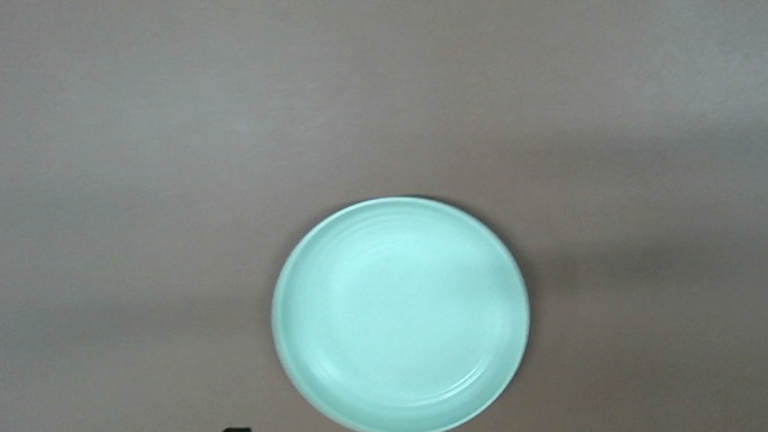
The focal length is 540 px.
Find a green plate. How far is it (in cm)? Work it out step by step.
Pixel: (400, 304)
Edges: (272, 317), (528, 317)
Span in the image = 528 - 272 = 256 px
Physical span ~ 20.1 cm
Distance from the camera = focal length * physical span / span in the image = 540 * 20.1 / 256 = 42.4 cm
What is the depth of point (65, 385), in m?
0.460
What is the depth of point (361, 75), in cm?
41.1
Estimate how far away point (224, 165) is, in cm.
42.3
